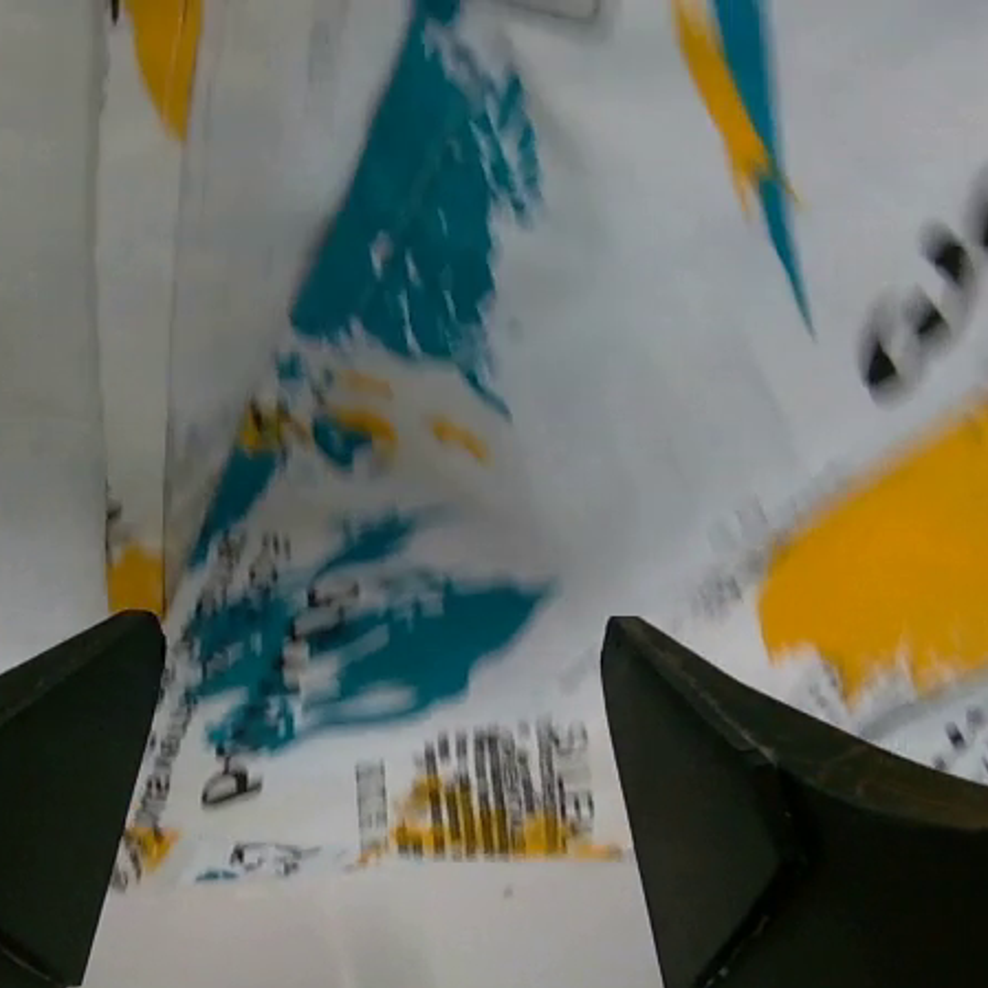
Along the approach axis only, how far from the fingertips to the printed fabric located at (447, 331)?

About 55 millimeters along the axis.

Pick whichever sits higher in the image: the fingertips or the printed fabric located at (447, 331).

The printed fabric located at (447, 331) is higher in the image.

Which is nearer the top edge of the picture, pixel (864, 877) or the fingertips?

The fingertips are closer to the top edge than pixel (864, 877).

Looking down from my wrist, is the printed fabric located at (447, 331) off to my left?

no

